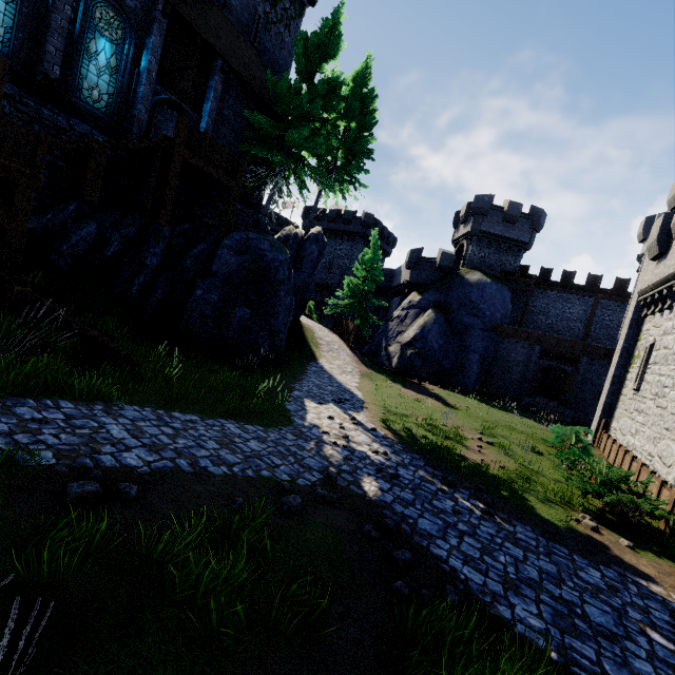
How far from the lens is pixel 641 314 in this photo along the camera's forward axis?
17219 millimetres

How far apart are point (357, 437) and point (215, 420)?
14.2ft

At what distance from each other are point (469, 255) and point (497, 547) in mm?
29799

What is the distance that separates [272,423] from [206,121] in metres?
15.0

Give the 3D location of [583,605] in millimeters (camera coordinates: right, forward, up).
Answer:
(3971, 5441, -4328)

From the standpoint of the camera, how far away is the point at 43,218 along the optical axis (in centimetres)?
1095

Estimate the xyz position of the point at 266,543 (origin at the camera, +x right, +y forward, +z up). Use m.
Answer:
(-0.95, 4.49, -2.74)

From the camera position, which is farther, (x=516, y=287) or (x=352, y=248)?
(x=352, y=248)

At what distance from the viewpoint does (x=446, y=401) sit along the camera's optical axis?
20.1m

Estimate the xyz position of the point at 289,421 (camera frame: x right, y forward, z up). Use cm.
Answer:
(-147, 1032, -256)

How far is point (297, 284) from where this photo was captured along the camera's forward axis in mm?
22312

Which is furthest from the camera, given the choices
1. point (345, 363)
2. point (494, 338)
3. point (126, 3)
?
point (494, 338)

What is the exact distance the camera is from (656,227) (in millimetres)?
15516

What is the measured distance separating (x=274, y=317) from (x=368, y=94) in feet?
60.2

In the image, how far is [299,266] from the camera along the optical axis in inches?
870

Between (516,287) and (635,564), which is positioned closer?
(635,564)

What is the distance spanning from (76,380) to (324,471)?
5480mm

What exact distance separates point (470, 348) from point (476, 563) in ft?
76.2

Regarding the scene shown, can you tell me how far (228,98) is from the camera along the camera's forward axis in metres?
17.3

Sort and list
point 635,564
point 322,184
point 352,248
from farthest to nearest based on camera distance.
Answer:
1. point 352,248
2. point 322,184
3. point 635,564

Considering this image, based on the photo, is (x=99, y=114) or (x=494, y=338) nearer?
(x=99, y=114)

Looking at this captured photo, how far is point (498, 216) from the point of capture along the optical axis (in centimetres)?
3133

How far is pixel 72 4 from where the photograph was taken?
11539 mm
